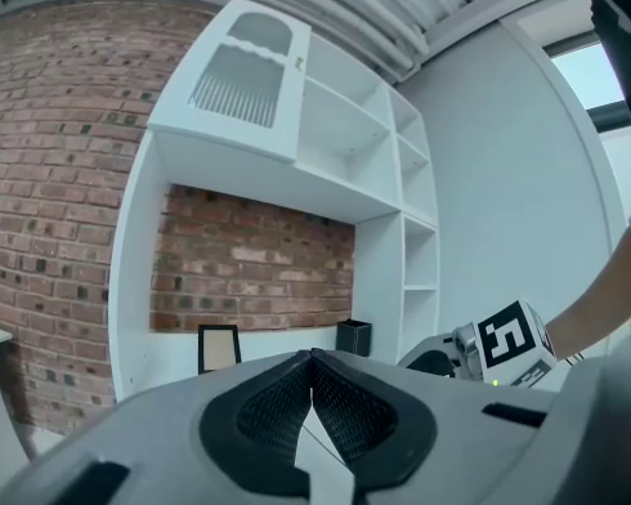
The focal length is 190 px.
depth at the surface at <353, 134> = 26.9 in
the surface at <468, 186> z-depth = 34.9 in
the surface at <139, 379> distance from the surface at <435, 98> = 77.3 in
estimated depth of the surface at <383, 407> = 2.2 in
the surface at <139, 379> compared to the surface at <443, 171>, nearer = the surface at <139, 379>
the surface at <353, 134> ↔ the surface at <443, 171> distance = 27.4 in
